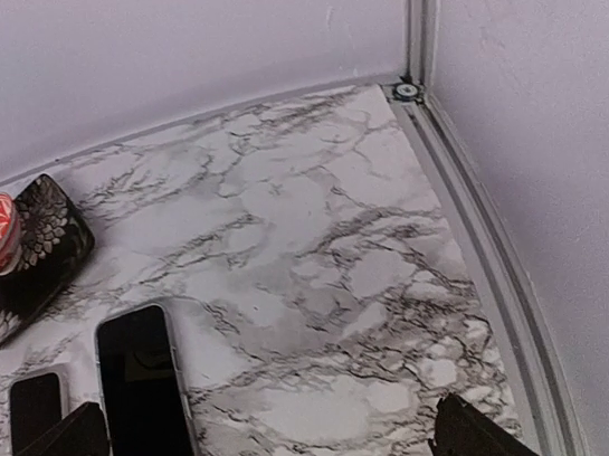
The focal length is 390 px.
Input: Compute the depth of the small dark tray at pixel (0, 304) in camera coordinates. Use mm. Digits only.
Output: 363
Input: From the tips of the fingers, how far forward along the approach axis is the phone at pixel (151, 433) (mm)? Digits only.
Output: 106
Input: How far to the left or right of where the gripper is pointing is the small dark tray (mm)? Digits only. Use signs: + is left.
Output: 306
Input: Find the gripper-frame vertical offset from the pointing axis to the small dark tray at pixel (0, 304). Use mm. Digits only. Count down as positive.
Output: 144
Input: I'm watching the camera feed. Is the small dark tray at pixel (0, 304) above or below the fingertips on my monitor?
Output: above
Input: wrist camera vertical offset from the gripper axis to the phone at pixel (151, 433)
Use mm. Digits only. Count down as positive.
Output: 163
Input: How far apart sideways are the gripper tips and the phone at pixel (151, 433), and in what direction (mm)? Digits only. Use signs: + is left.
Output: 90
